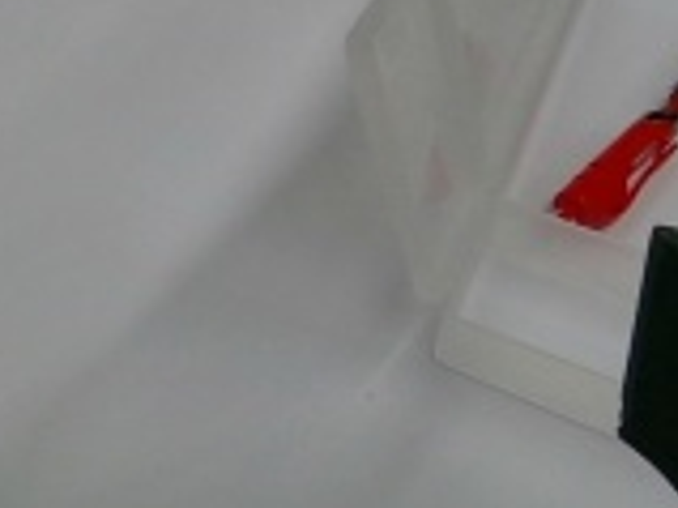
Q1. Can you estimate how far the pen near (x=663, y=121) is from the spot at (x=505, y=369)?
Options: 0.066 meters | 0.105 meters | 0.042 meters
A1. 0.105 meters

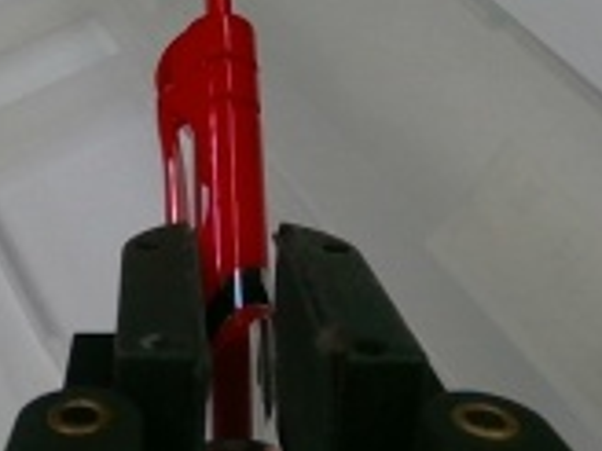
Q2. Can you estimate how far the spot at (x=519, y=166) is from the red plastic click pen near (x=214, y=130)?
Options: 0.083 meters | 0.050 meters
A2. 0.083 meters

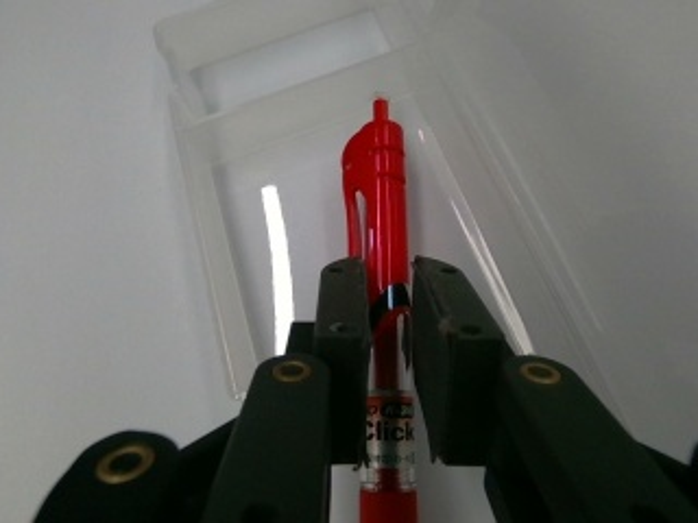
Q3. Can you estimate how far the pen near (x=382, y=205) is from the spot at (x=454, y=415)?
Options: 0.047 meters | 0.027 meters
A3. 0.047 meters

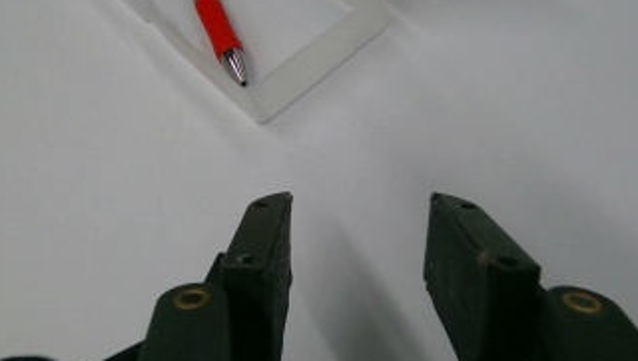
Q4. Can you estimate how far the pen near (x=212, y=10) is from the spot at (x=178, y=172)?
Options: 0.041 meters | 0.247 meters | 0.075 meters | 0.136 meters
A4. 0.075 meters

